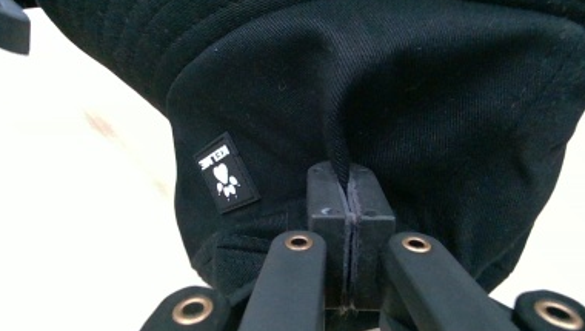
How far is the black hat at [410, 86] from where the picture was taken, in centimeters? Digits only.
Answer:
8.6
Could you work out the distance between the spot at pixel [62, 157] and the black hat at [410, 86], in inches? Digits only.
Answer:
11.3
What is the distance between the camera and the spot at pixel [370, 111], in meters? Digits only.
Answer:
0.090
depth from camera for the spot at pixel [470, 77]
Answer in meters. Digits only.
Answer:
0.084
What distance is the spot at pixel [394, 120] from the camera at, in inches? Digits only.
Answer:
3.6
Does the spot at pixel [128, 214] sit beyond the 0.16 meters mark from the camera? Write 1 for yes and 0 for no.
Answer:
1
